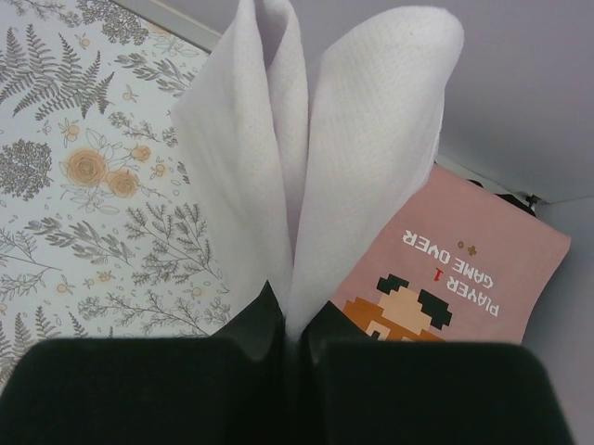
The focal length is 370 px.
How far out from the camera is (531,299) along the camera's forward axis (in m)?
0.396

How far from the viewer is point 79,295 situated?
0.372 meters

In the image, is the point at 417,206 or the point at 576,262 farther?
the point at 576,262

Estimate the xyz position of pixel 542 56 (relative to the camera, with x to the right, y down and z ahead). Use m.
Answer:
(0.192, -0.134, 0.283)

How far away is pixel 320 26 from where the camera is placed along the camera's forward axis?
0.348m

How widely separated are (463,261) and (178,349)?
0.382m

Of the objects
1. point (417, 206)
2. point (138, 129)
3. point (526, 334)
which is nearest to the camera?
point (417, 206)

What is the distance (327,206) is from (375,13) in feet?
0.954

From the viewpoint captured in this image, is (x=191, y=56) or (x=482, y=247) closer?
(x=482, y=247)

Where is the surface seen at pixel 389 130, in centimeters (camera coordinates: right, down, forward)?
(2.3, -2.4, 9.0)

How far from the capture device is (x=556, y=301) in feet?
1.379

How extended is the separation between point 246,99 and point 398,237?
28.7cm

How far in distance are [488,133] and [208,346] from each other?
1.468 ft

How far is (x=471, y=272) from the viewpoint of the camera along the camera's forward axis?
37.1 cm

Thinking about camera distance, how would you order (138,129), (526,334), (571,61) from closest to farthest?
(571,61), (138,129), (526,334)

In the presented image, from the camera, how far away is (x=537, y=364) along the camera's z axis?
0.033 meters

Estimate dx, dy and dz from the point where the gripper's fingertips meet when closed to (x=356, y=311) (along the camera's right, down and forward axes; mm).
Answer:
(56, 59, 185)

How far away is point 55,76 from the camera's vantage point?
0.386 meters

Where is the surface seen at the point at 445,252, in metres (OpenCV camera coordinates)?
(0.149, 0.026, 0.365)

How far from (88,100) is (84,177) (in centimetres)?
8.5

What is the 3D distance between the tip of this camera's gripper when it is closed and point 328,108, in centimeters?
7.4

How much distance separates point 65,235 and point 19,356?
12.6 centimetres

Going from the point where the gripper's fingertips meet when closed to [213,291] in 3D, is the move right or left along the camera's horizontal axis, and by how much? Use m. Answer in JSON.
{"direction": "left", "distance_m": 0.091}

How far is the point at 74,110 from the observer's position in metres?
0.387

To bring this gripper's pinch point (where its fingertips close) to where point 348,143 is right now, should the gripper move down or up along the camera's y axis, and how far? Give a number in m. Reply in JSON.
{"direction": "up", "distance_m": 0.040}

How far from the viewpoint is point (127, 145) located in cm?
39.5

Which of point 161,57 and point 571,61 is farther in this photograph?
point 161,57
